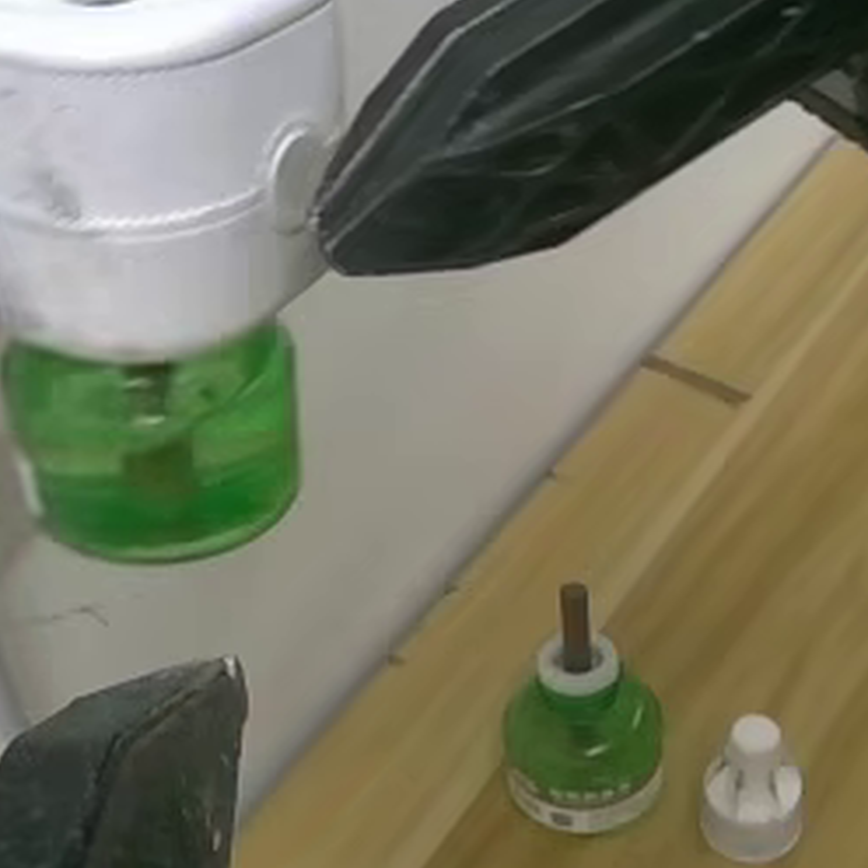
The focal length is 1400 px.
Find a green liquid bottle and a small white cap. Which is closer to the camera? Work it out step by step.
Green liquid bottle: pixel (155, 460), depth ~ 18.3 cm
Small white cap: pixel (754, 789), depth ~ 36.6 cm
Comparison: 18.3 < 36.6
Closer to the camera: green liquid bottle
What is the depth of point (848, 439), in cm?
49.4
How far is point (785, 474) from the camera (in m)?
0.48
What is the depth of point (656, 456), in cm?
49.8
